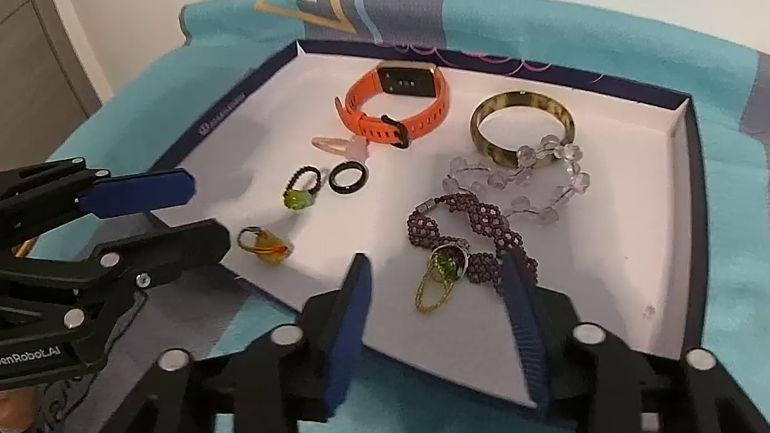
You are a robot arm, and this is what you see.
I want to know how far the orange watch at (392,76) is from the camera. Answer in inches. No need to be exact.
Its depth is about 10 in.

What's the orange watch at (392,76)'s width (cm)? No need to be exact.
About 7 cm.

